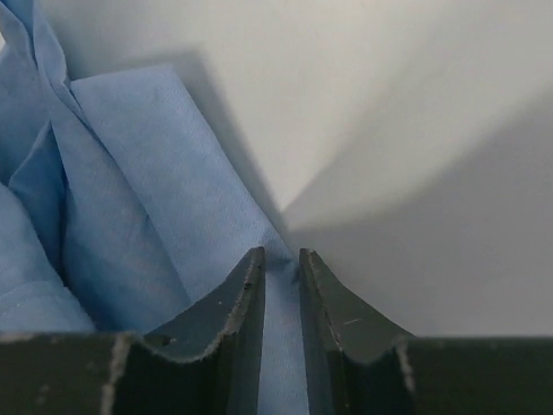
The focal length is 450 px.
end effector to the blue cloth at pixel x=96, y=184 axial (inches): 1.4
